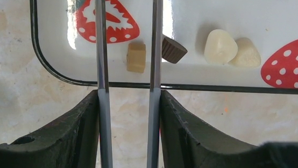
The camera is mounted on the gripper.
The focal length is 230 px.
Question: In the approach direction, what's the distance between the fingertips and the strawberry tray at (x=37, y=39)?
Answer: 2.5 inches ahead.

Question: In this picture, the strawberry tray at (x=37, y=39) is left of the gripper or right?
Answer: It's left for the strawberry tray at (x=37, y=39).

